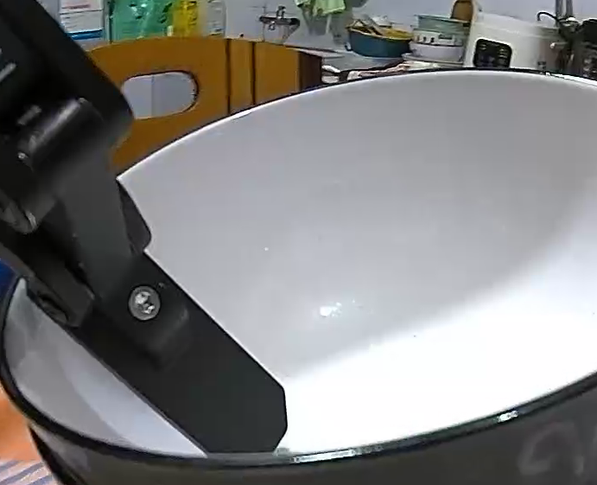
### Depth reading at the spot at pixel [409, 232]?
[A] 0.145 meters [B] 0.547 meters [C] 0.075 meters [D] 0.282 meters
A

### From where the camera stands, is the spot at pixel [179, 107] or the spot at pixel [418, 105] closer?
[A] the spot at pixel [179, 107] [B] the spot at pixel [418, 105]
B

### distance from the spot at pixel [488, 108] to the spot at pixel [409, 232]?
[A] 0.007 meters [B] 0.016 meters [C] 0.033 meters [D] 0.004 meters
C

### I wonder if the spot at pixel [204, 28] is further away from the camera than the spot at pixel [316, 200].
[A] Yes [B] No
A

### Need depth of the spot at pixel [555, 101] from the camera.
[A] 0.074 meters [B] 0.043 meters [C] 0.127 meters
C

### How far off is the spot at pixel [488, 108] from whoever took this picture?
[A] 0.082 meters [B] 0.137 meters
B

